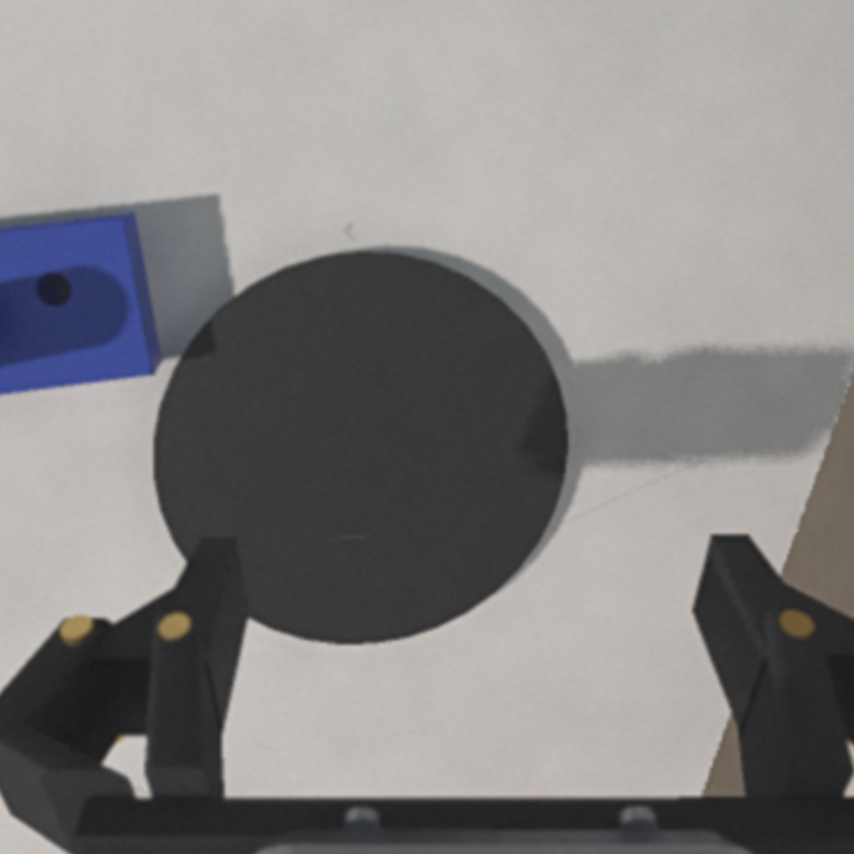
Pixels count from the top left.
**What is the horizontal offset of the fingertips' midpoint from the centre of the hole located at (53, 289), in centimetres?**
~9.3 cm

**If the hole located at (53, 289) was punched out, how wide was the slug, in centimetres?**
~0.7 cm

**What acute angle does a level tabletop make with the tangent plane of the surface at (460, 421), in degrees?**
~0°

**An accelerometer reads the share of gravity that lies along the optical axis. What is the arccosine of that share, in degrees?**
~22°

